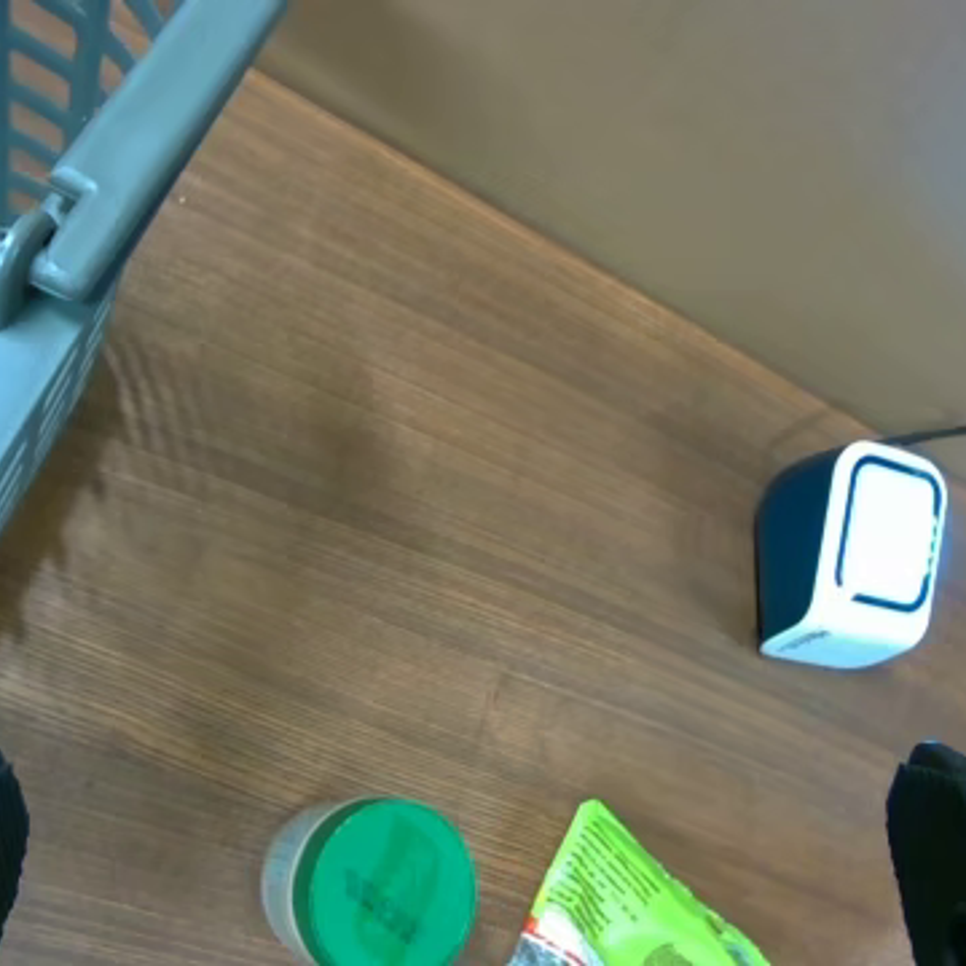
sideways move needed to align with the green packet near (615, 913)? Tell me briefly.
75 mm right or so.
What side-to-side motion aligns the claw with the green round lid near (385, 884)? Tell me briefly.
Best guess: 27 mm left.
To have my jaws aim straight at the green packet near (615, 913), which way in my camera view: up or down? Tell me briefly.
Camera frame says down.
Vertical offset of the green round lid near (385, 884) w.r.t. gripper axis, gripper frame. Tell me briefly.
Looks like 200 mm down.
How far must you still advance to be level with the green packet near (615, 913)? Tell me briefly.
212 mm in the pointing direction.
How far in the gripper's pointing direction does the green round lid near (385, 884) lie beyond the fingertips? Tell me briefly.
Roughly 152 mm ahead of the tips.
